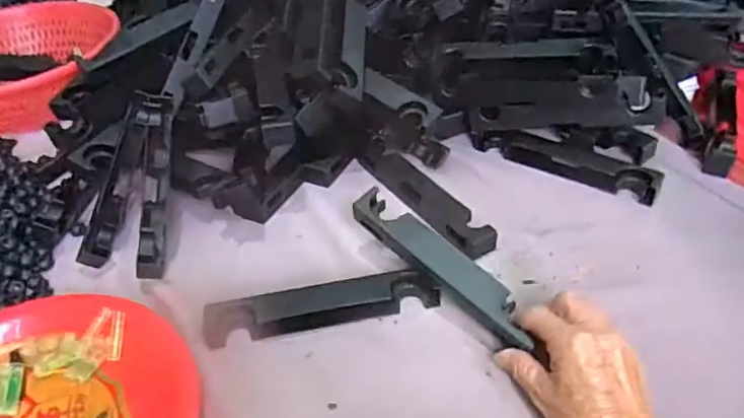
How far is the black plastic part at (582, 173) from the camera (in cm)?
65.1
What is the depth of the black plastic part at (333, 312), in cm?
51.4
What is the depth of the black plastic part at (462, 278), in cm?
50.5
